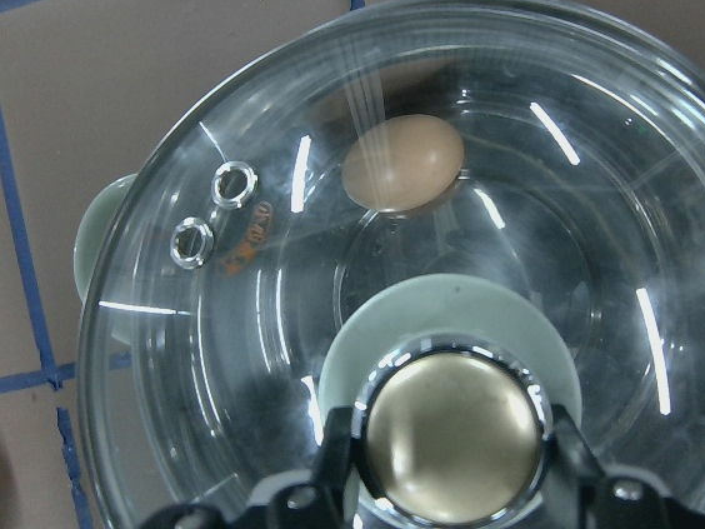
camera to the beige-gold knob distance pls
13.6 centimetres
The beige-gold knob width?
4.1 centimetres
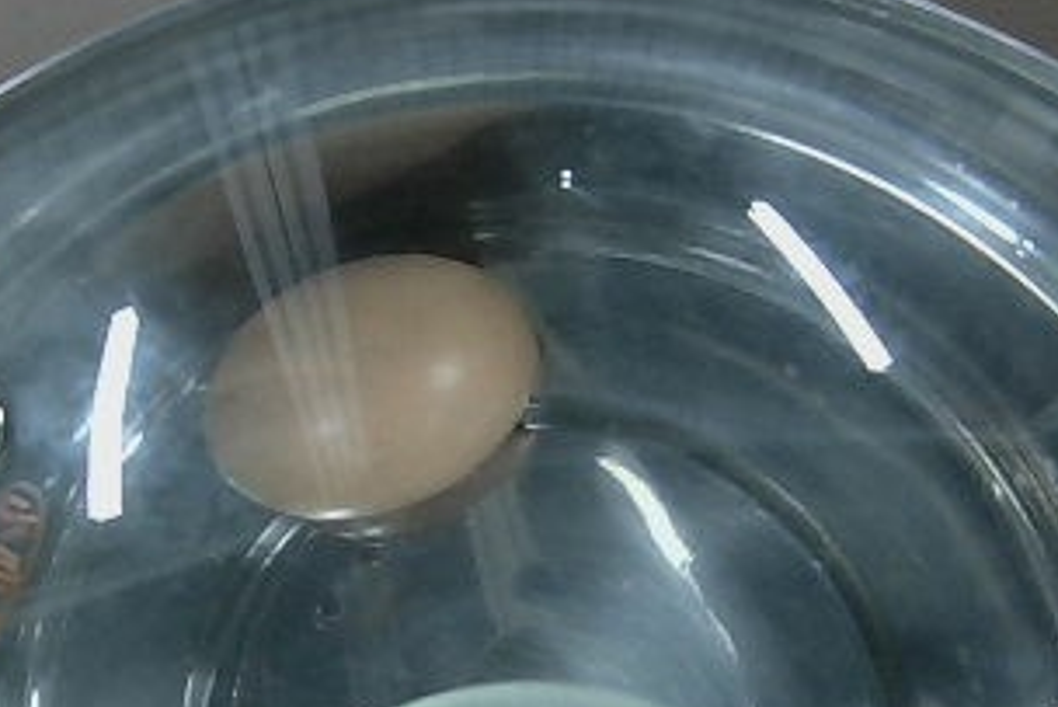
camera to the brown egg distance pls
26.0 centimetres
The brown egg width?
5.5 centimetres
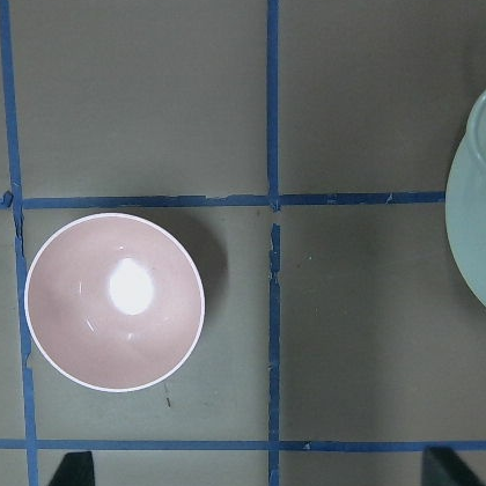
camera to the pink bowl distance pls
50.0 centimetres
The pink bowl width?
14.9 centimetres
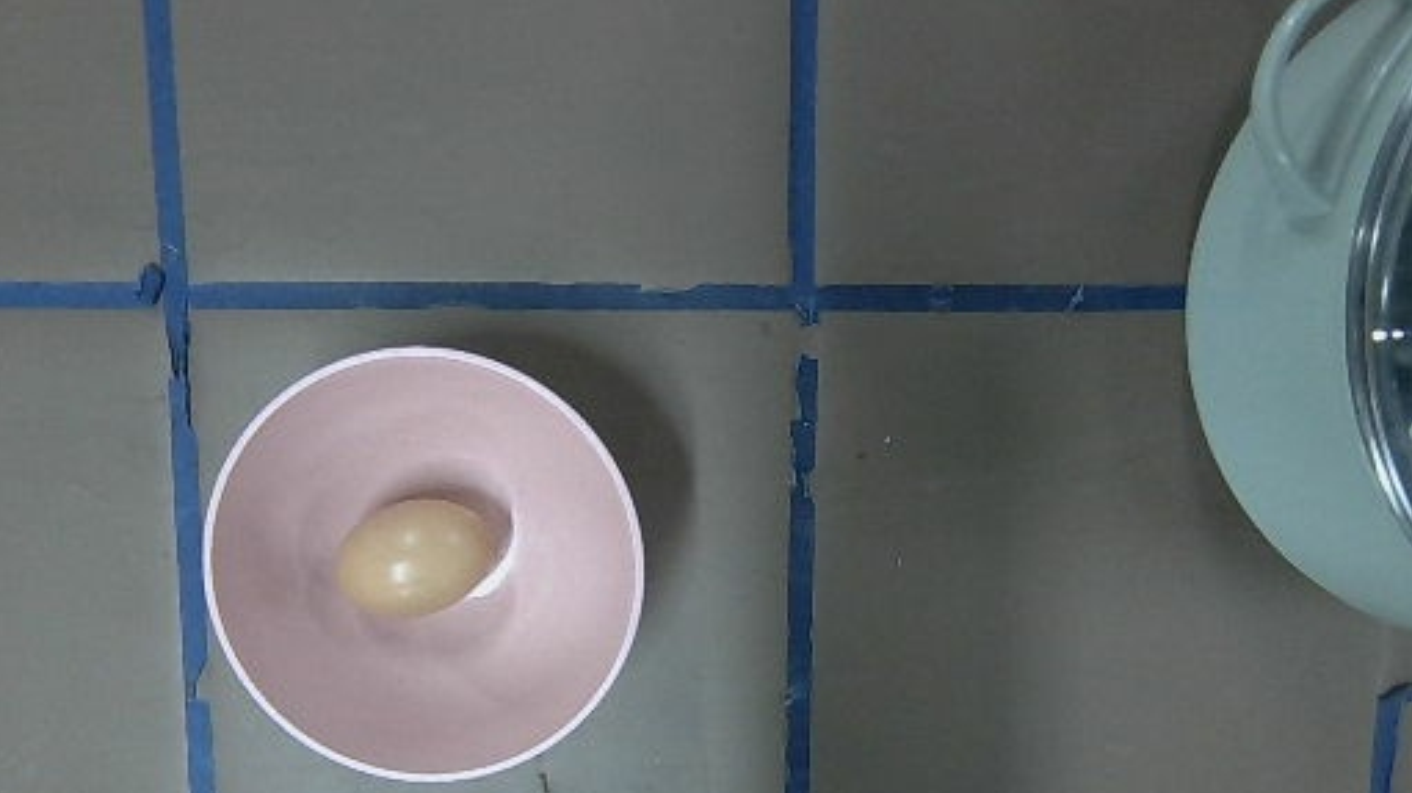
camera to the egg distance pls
46.4 centimetres
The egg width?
5.6 centimetres
